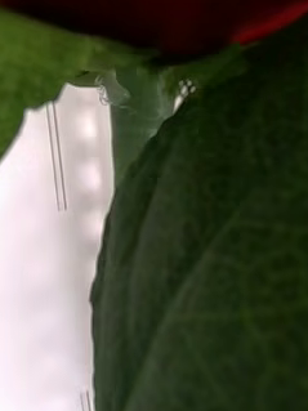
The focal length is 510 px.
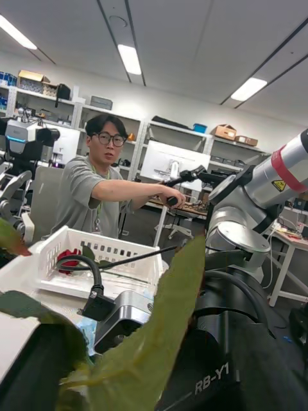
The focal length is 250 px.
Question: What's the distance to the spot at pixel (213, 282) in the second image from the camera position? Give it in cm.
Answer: The camera is 23.8 cm from the spot at pixel (213, 282) in the second image.

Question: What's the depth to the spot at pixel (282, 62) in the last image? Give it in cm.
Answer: Maybe 345.7 cm.

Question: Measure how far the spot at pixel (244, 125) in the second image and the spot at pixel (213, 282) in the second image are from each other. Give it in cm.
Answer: ~603.7 cm

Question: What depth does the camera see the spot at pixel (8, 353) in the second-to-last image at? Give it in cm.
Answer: It's roughly 25.6 cm from the lens.

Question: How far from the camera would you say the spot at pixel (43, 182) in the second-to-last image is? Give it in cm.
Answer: It's 25.9 cm away.

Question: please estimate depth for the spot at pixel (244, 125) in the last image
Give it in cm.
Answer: Maybe 561.6 cm.

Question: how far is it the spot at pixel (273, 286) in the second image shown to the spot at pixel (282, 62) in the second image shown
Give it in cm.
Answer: About 302.0 cm apart.

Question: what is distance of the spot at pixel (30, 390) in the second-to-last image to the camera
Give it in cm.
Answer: 26.4 cm or so.

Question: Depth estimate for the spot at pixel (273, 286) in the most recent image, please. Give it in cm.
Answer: 288.2 cm, roughly.

